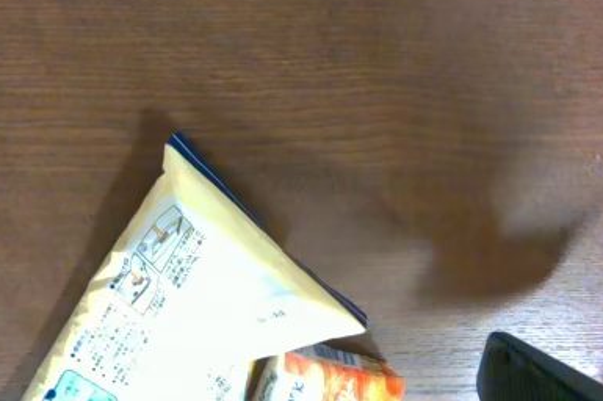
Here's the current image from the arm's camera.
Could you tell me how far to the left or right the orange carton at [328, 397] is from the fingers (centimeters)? Around 5.3 centimeters right.
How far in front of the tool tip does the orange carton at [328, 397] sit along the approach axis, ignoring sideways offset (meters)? 0.128 meters from the fingertips.
